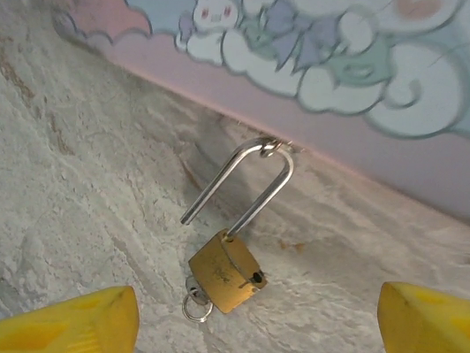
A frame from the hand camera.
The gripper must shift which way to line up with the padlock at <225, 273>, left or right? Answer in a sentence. To center on the padlock at <225, 273>, the arm must translate left.
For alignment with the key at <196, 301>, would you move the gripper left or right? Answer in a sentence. Compared with the jaws, the key at <196, 301> is off to the left.
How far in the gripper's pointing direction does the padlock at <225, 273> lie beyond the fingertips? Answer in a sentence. Along where the gripper points, the separation between its tips and the padlock at <225, 273> is 1.8 in.
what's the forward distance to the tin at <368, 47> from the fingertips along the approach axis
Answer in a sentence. Along the gripper's pointing direction, the tin at <368, 47> lies ahead of the fingertips by 0.5 in.
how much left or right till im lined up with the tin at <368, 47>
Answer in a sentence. I need to move sideways to line up with the tin at <368, 47>, and the move is 1.0 in right.
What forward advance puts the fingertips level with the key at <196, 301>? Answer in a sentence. Depth-wise, along the approach, the key at <196, 301> lies in front of the fingers by 2.2 in.
